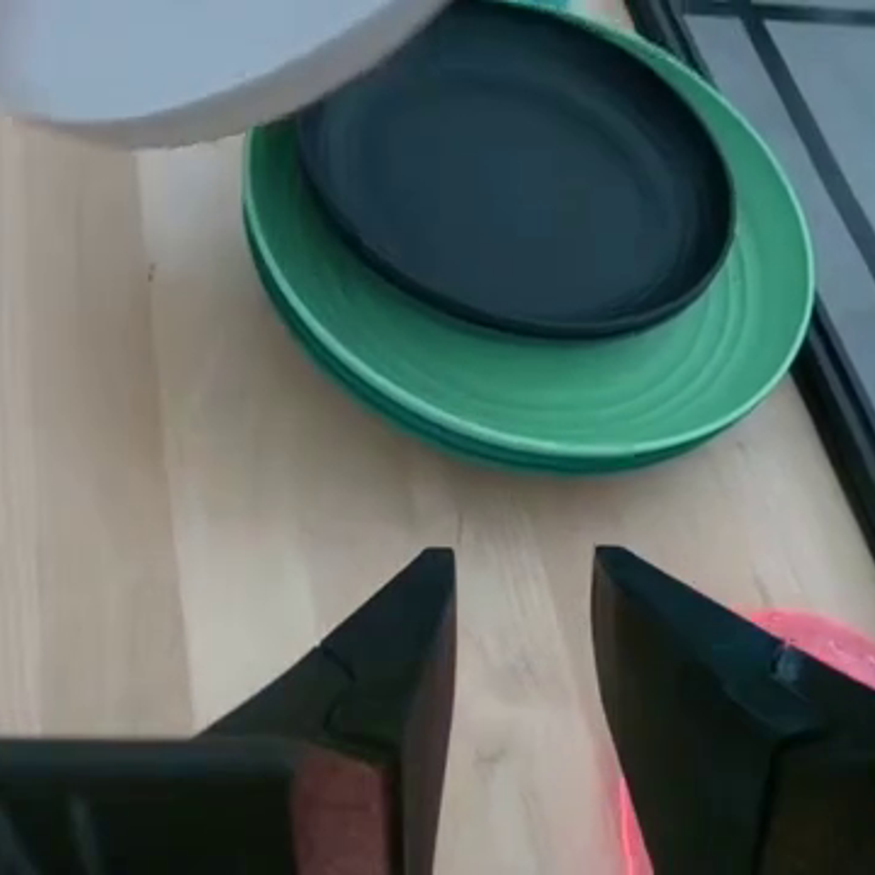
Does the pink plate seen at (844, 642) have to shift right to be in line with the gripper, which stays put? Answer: No
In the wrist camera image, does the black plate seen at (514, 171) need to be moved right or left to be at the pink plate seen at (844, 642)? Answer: Right
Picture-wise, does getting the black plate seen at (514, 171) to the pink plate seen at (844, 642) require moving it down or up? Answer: Down
